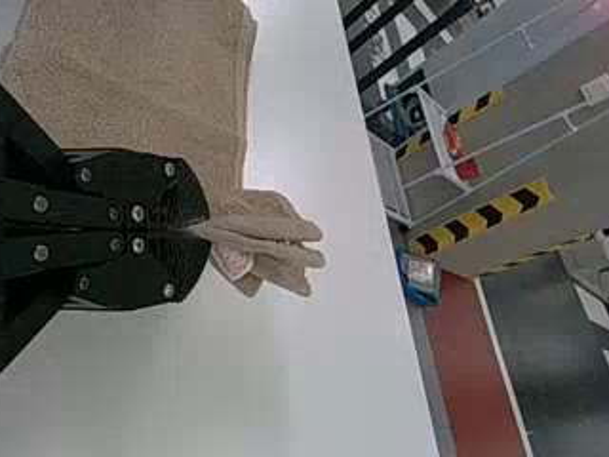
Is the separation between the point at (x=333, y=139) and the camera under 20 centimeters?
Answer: No.
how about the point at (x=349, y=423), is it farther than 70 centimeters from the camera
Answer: No.
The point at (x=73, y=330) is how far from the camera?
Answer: That's 23.3 centimeters.
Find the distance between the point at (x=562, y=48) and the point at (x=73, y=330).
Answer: About 241.9 centimeters.
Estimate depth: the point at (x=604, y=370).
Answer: Close to 474.2 centimeters.
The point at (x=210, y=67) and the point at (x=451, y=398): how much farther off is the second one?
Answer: by 174.8 centimeters
